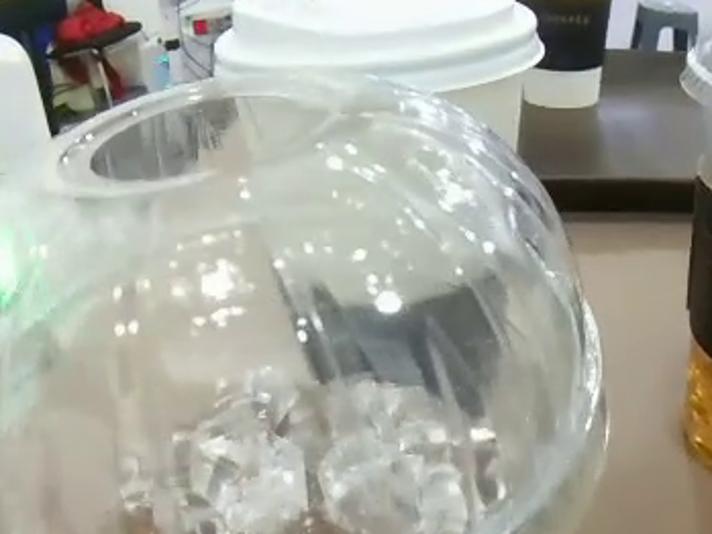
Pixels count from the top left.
(1) Measure how far the point at column 584, row 123 and the point at column 541, row 149 are from each other. Use centimeters. Format: JSON
Solution: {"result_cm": 6.7}
(2) Give me the depth of the point at column 541, row 149. Use centimeters. Format: JSON
Solution: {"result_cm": 50.0}
(3) Quick one: how much further out is the point at column 464, row 47 than the point at column 441, row 343, in centimeters? Format: JSON
Solution: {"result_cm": 9.0}
(4) please estimate depth for the point at column 372, row 506
Use centimeters. Format: JSON
Solution: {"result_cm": 6.9}
(5) From the camera's viewpoint, is the point at column 584, row 123 closer in than the point at column 455, row 17? Format: JSON
Solution: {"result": false}
(6) How far is the point at column 351, row 351 from me, looking through this camera, in centimeters? Format: JSON
Solution: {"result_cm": 7.5}
